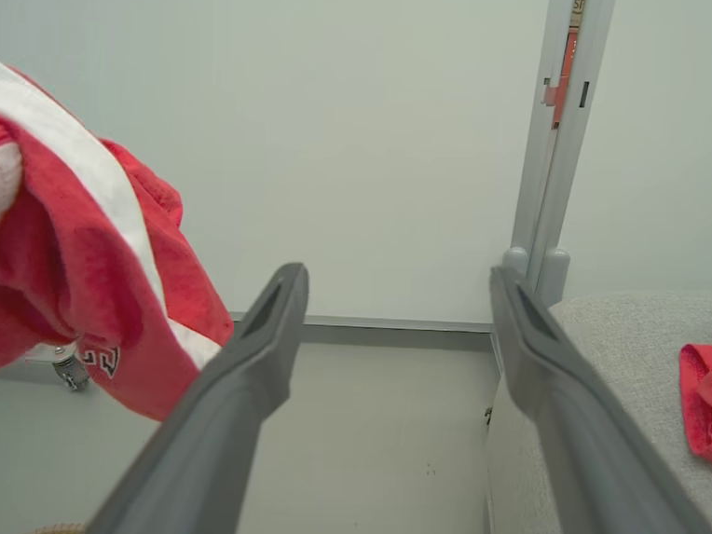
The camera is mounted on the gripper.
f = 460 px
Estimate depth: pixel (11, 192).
Estimated at 14.9 cm.
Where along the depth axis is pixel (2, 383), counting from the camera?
It's 82.4 cm away.
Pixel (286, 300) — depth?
The camera is 9.9 cm from pixel (286, 300).
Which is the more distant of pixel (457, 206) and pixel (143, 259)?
It would be pixel (457, 206).
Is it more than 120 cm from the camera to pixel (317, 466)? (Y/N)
N.
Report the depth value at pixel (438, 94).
63.7 cm.
